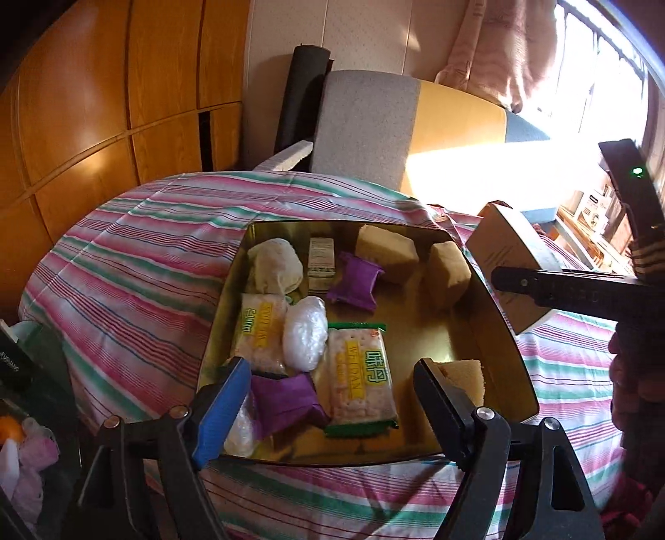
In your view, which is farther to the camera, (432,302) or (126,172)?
(126,172)

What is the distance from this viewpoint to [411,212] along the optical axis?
0.472 metres

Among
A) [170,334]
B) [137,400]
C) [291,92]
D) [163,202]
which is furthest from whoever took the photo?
[291,92]

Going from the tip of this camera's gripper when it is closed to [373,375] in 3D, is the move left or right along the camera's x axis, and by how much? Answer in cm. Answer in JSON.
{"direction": "right", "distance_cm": 3.5}

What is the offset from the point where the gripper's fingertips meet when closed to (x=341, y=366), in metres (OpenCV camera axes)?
(0.009, 0.028, 0.076)

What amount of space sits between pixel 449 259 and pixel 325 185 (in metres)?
0.323

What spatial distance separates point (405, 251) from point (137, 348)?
33.3 cm

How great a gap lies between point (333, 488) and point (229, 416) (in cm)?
12.9

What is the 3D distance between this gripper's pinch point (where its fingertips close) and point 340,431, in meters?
0.084

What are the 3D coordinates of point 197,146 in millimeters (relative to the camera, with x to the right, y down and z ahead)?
(-581, -630, 869)

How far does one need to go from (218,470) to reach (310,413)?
0.093m

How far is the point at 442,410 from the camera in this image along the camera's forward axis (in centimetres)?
8.1

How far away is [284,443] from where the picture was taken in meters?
0.178

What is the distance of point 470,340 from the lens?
26.6 cm

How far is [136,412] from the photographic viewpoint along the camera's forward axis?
16.7cm

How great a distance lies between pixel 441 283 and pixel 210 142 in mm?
1118

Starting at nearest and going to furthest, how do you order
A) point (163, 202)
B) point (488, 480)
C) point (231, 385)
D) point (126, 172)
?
point (488, 480), point (231, 385), point (163, 202), point (126, 172)

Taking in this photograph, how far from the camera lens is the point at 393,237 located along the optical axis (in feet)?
1.030

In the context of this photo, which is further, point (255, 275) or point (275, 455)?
point (255, 275)

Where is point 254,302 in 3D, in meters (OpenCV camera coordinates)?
(-0.077, 0.012, 0.250)

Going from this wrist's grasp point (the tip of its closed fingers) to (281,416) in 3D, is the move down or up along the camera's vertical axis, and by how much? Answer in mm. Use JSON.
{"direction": "down", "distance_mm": 55}

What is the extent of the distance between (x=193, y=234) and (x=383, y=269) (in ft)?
1.002

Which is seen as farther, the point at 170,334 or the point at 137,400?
the point at 170,334

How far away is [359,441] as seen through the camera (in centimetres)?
18.5

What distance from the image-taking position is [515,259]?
0.505 ft

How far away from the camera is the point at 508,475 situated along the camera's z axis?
15.0 cm

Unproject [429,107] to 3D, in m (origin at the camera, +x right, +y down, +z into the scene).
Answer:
(0.379, -0.705, 0.743)
